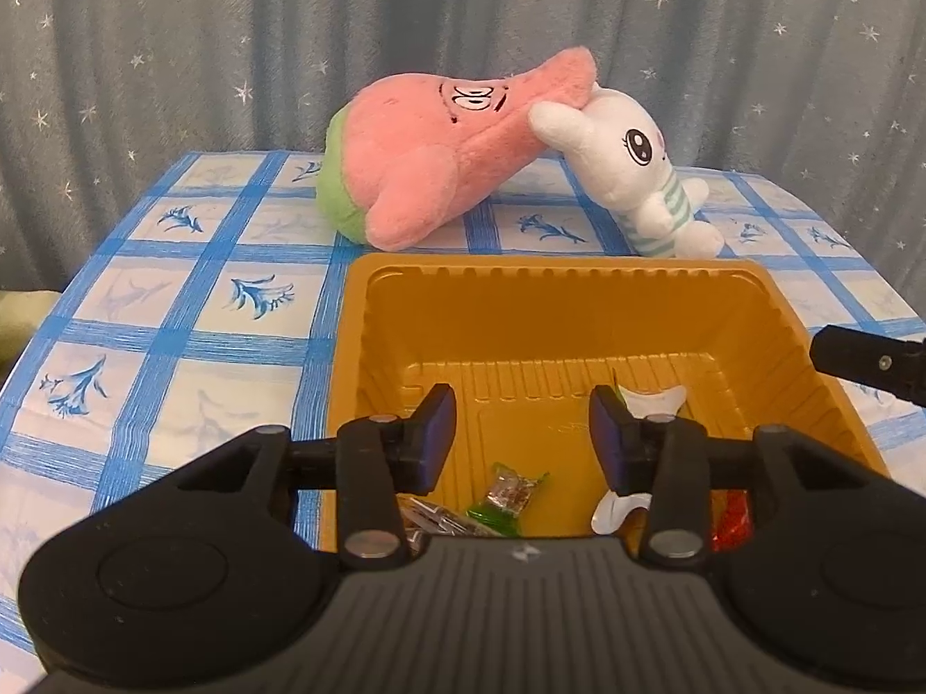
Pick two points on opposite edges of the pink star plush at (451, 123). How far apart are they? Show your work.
Actual size ~ 11.2 cm
Edge pixels: (419, 74), (494, 190)
Apparent size = sqrt((494 - 419)**2 + (190 - 74)**2) = 138 px
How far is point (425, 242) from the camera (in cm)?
43.0
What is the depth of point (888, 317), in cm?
42.5
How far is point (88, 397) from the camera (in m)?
0.235
